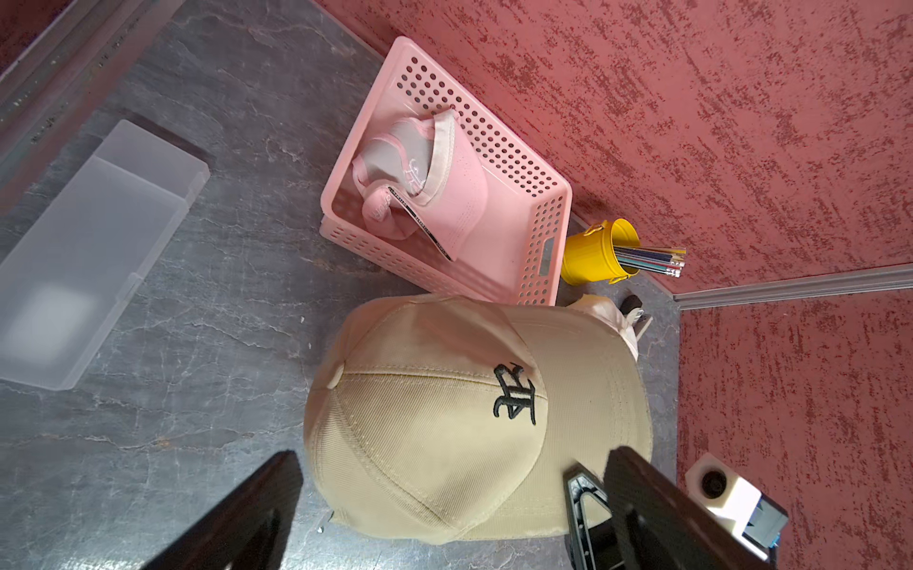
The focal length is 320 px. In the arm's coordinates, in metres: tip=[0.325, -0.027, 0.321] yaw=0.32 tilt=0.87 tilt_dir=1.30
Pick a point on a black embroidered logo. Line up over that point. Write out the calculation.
Black embroidered logo: at (514, 397)
Where the gripper would land: (357, 417)
Error right in the picture: about 0.083 m
Error up in the picture: about 0.007 m
Picture right, in the arm's axes = (cos(yaw), sin(yaw)) = (cos(0.32), sin(0.32)) = (0.949, 0.315)
Picture up, in the arm's axes = (-sin(yaw), cos(yaw)) = (-0.315, 0.949)
Move = error right * picture right + error up * picture up = 0.083 * (0.949, 0.315) + 0.007 * (-0.315, 0.949) = (0.077, 0.033) m
Target = tip + move = (0.325, -0.027) + (0.077, 0.033) = (0.402, 0.006) m
Length of the move = sqrt(0.077^2 + 0.033^2) = 0.084 m
Already lined up (within 0.02 m)? 0.084 >= 0.02, so no
